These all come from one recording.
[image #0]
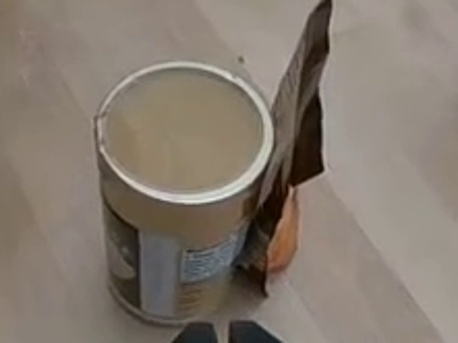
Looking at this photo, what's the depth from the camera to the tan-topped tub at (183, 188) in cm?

21.2

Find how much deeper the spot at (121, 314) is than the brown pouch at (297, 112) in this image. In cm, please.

6.4

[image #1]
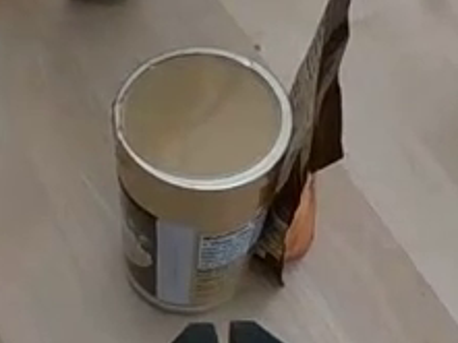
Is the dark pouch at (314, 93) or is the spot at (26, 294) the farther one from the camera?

spot at (26, 294)

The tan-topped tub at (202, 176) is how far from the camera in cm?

21.1

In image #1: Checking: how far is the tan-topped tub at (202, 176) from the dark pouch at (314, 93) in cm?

5.7

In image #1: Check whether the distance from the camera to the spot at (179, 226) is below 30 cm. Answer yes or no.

yes

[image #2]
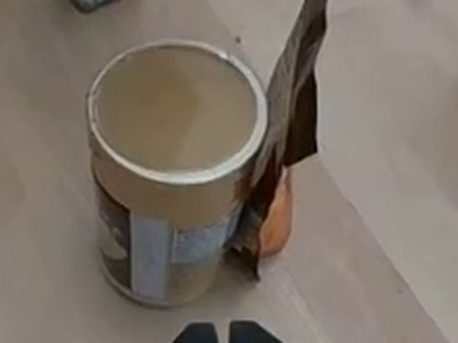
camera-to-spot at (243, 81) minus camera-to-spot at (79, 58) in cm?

-13.6

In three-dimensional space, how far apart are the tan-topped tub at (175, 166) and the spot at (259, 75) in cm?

17.5

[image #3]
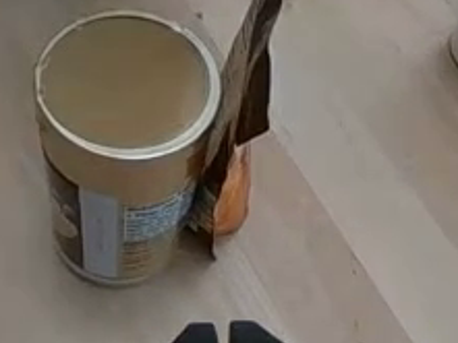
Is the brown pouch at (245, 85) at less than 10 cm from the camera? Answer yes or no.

no

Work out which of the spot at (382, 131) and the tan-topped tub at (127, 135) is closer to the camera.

tan-topped tub at (127, 135)

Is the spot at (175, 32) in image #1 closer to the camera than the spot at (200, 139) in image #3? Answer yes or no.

no

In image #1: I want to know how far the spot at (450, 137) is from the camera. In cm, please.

36.7

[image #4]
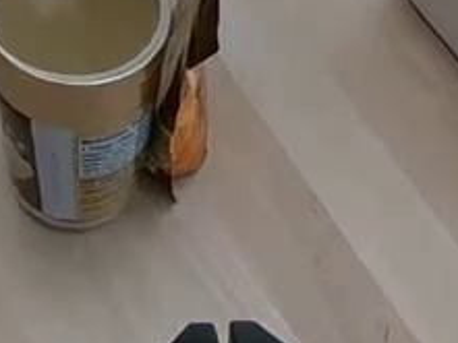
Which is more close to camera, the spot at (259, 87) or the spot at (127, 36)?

spot at (127, 36)

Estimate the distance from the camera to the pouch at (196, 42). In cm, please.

20.8

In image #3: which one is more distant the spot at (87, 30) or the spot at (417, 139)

spot at (417, 139)

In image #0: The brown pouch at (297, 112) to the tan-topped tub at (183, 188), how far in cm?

5.0

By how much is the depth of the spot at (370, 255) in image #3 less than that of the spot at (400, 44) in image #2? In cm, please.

7.7

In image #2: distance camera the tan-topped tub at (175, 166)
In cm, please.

20.9

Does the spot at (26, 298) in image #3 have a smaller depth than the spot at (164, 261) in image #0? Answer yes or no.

no

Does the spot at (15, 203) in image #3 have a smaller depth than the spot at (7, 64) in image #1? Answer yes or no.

yes

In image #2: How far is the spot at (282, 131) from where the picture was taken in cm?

22.5

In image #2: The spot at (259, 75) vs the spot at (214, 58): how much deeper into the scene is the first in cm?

14.2

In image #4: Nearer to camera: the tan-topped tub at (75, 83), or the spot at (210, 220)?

tan-topped tub at (75, 83)

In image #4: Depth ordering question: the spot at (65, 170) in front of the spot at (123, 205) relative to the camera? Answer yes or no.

yes

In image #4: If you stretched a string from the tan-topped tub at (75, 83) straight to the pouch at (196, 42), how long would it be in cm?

3.9

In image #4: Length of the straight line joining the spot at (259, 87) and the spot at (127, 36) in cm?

14.2

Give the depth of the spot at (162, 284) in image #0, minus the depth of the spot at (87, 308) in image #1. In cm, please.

-4.1

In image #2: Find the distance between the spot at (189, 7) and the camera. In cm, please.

39.4

